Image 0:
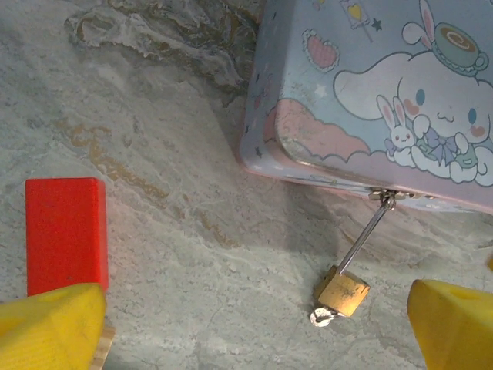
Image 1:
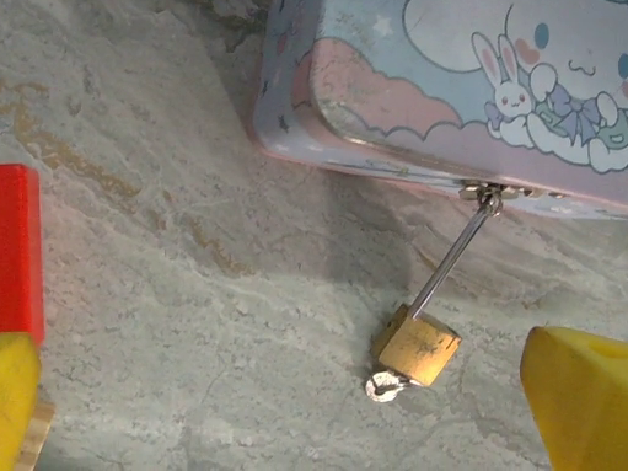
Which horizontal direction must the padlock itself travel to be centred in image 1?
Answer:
Left.
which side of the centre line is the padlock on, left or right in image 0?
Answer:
Right.
